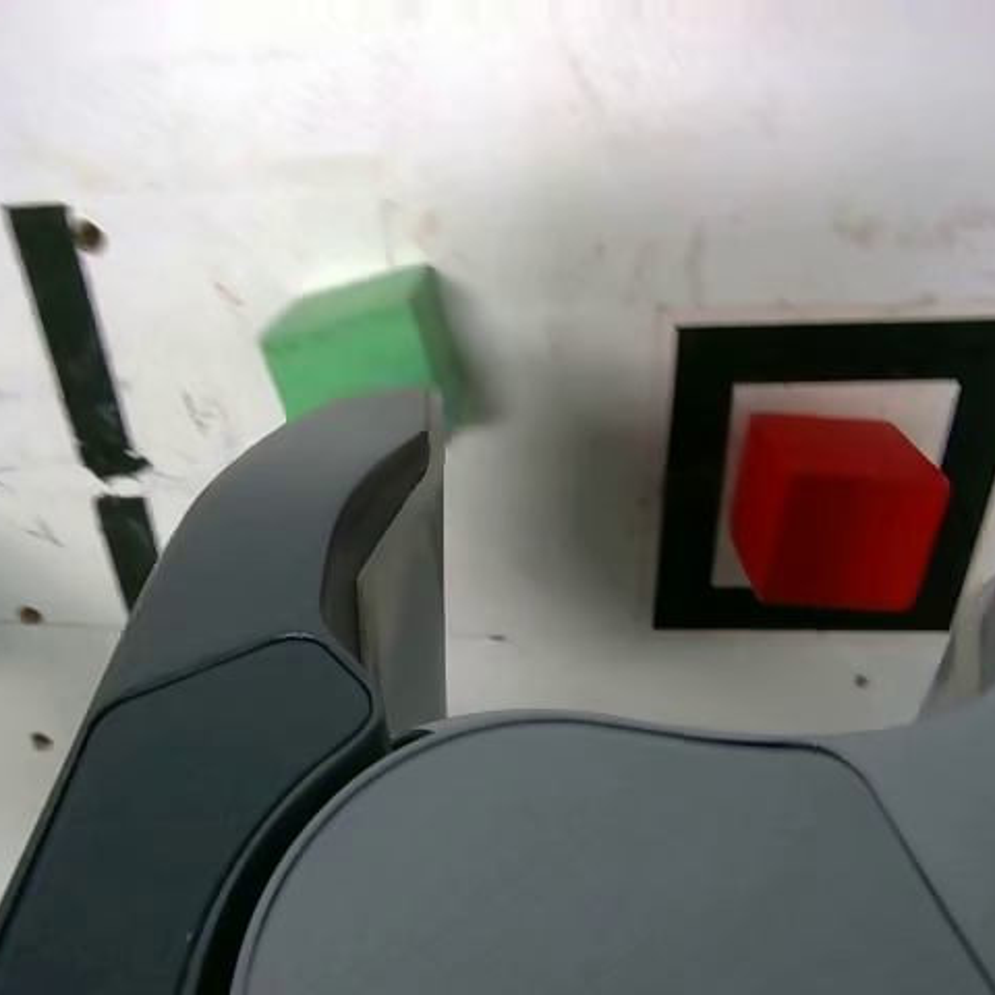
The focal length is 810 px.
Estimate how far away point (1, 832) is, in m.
0.372
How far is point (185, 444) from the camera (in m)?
0.263
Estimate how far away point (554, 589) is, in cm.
27.4
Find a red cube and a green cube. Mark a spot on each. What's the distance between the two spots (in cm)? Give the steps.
Red cube: pixel (840, 502), depth ≈ 20.3 cm
Green cube: pixel (370, 336), depth ≈ 19.6 cm
Gap in the image plane ≈ 12.5 cm
Depth gap = 20.3 − 19.6 = 0.7 cm
Distance = √(gap in the image plane² + depth gap²) = √(12.5² + 0.7²) = 12.5 cm
